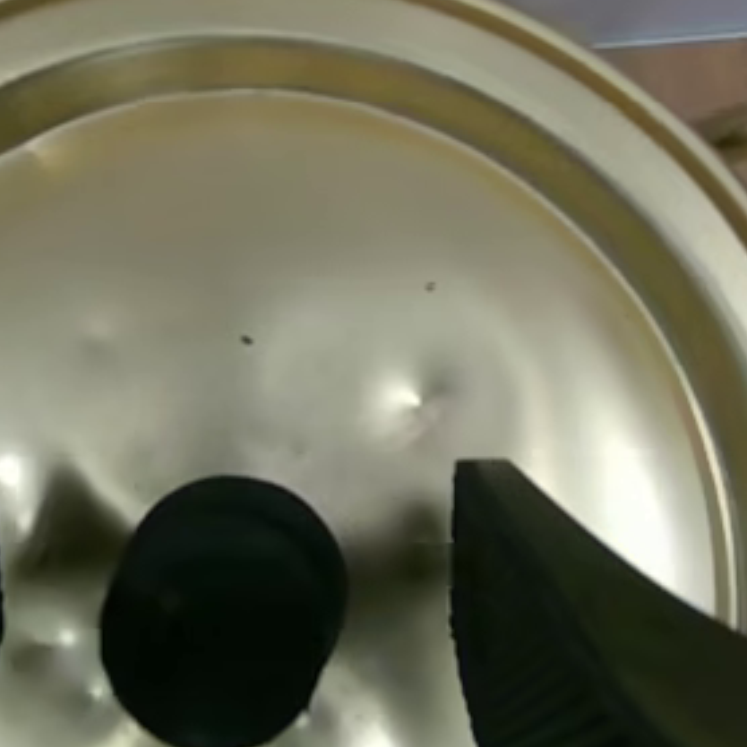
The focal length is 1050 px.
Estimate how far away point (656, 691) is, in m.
0.066
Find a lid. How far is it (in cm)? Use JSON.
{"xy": [267, 272], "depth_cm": 14.2}
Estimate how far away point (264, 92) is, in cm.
14.7
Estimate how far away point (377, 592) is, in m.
0.134
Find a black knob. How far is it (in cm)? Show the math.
Location: (224, 619)
Edges: (164, 743), (279, 488)
Apparent size = sqrt((279 - 164)^2 + (743 - 488)^2) = 280 px
Real size: about 3.0 cm
Depth = focal length * real size / apparent size = 1050 * 3.0 / 280 = 11.2 cm
